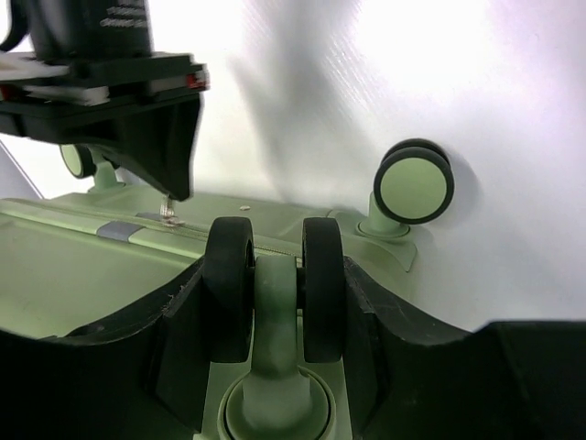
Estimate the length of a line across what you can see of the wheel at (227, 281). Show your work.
Physical size ≈ 4.8 cm
Edges: (227, 217), (227, 362)
Size in pixels = 362 - 217 = 145 px
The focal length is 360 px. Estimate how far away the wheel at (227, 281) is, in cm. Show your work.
Depth = focal length · physical size / size in pixels = 360 · 4.8 / 145 = 11.9 cm
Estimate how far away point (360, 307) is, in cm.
9.4
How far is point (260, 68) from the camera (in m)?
0.316
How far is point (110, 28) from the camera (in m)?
0.164
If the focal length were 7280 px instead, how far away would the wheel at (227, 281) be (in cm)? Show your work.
Depth = focal length · physical size / size in pixels = 7280 · 4.8 / 145 = 241.0 cm
